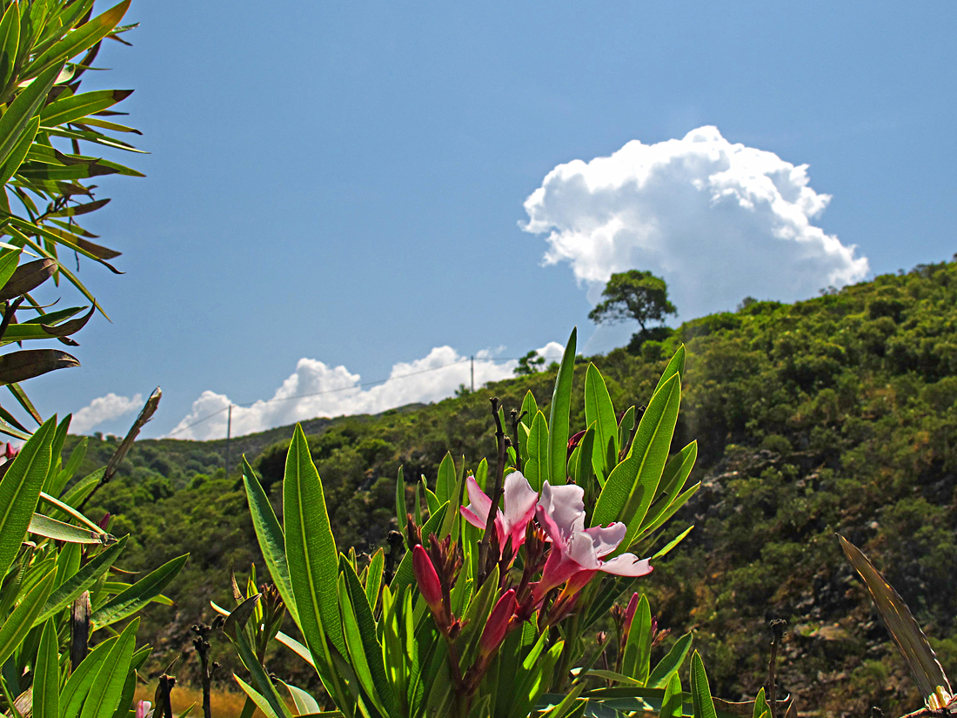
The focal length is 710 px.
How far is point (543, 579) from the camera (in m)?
0.313
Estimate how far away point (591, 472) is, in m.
0.390
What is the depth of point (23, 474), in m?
0.353
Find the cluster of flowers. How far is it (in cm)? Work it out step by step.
Position in the image: (542, 557)
Opposite edges: (424, 600), (620, 523)
Apparent size = sqrt((620 - 424)^2 + (600 - 523)^2) = 211 px
Physical size: about 9.2 cm
Distance = focal length * physical size / apparent size = 710 * 9.2 / 211 = 31.0 cm
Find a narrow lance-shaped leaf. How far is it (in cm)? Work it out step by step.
Position in the image: (311, 547)
Opposite edges: (296, 427), (321, 649)
Apparent size = sqrt((321 - 296)^2 + (649 - 427)^2) = 223 px
Physical size: about 9.1 cm
Distance = focal length * physical size / apparent size = 710 * 9.1 / 223 = 29.0 cm
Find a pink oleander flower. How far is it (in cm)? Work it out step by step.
Position in the image: (579, 544)
Opposite edges: (542, 487), (619, 575)
Apparent size = sqrt((619 - 542)^2 + (575 - 487)^2) = 117 px
Physical size: about 5.1 cm
Distance = focal length * physical size / apparent size = 710 * 5.1 / 117 = 30.9 cm
